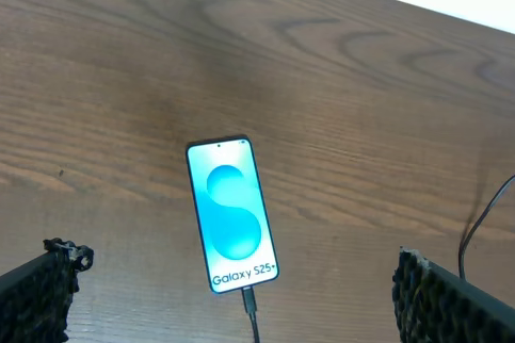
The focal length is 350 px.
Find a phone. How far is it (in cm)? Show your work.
Location: (239, 250)
Edges: (219, 139), (245, 286)
Span in the image = √((245 - 219)² + (286 - 139)²) = 149 px
Physical span ≈ 16.0 cm
Depth = focal length · physical span / span in the image = 350 · 16.0 / 149 = 37.6 cm
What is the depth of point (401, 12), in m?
0.531
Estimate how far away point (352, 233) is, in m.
0.413
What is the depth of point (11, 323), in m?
0.073
